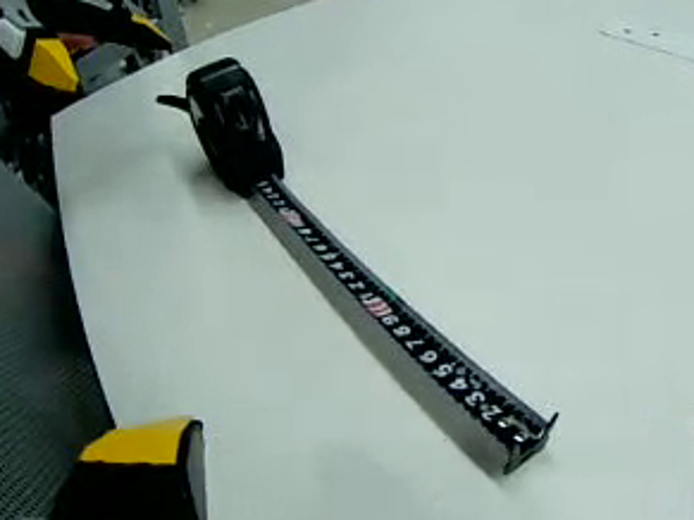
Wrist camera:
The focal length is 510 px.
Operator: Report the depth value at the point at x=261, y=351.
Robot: It's about 25.2 cm away.
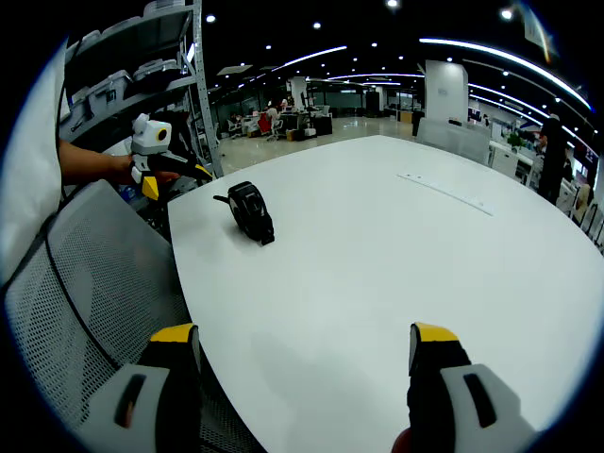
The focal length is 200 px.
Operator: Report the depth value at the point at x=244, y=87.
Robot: It's about 468.1 cm away.
